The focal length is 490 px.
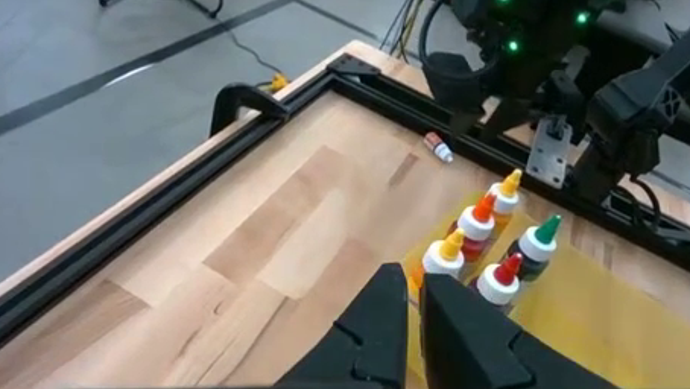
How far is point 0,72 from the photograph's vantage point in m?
1.87

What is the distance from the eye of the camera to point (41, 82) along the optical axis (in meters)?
1.89

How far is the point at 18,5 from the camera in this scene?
7.262 ft

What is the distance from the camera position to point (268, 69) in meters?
2.36

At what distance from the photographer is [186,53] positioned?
2.28 metres

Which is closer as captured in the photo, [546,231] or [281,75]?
[546,231]

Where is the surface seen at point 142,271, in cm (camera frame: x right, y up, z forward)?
(-15.8, -6.0, 39.2)

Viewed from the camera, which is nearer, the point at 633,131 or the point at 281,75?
the point at 633,131

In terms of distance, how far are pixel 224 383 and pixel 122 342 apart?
76mm

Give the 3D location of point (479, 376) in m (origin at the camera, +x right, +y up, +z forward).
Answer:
(0.018, -0.025, 0.066)

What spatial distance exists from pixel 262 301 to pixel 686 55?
19.58 inches

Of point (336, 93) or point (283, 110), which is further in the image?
point (336, 93)

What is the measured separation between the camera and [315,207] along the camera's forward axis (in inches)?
19.62

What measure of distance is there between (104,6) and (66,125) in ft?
3.02

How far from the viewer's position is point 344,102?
0.66 m

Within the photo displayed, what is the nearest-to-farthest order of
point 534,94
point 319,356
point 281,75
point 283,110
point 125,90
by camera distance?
point 319,356
point 534,94
point 283,110
point 125,90
point 281,75

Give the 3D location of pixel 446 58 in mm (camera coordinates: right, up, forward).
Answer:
(102, 136, 491)

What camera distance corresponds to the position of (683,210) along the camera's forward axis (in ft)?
2.22

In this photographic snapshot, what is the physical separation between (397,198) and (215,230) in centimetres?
20.2

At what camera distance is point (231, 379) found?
0.35m

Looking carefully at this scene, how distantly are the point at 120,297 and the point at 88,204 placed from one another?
1308 mm

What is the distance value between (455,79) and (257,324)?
11.33 inches

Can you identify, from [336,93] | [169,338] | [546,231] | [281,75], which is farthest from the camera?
[281,75]
